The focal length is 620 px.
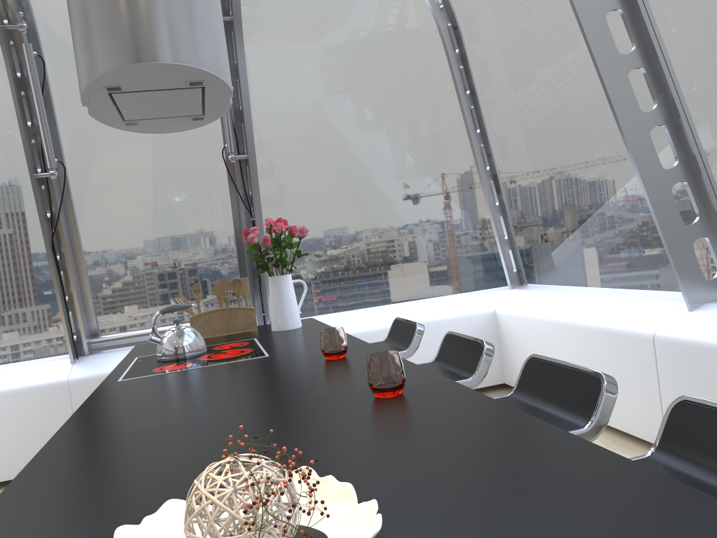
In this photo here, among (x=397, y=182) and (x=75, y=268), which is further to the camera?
(x=397, y=182)

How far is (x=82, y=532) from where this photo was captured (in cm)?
94

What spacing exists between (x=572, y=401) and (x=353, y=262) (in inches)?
136

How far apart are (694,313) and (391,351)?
2.13m

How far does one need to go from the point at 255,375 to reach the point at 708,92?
2.37m

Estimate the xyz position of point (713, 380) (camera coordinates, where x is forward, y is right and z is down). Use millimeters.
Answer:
(2690, 1536, 484)

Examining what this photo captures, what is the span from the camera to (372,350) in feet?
7.34

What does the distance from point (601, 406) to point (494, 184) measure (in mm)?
3731

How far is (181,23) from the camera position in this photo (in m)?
2.17

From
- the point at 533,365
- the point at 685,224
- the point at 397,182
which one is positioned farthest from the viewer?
the point at 397,182

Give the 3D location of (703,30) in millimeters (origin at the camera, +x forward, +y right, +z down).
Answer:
(2699, 1499, -1036)

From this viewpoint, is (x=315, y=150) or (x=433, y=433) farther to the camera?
(x=315, y=150)

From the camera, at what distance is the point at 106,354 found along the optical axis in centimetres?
436

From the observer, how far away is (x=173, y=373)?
2307mm

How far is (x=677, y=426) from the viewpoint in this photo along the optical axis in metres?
1.21

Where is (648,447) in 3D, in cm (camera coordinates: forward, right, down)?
(325, 152, 93)

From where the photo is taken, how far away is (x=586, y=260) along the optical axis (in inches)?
170

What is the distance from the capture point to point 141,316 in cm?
459

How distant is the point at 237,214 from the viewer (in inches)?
179

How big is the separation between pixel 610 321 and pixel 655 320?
0.94 ft

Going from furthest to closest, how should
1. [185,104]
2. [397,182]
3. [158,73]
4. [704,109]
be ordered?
[397,182]
[704,109]
[185,104]
[158,73]

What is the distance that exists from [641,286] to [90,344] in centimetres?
372

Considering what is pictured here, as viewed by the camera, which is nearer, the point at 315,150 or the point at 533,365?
the point at 533,365
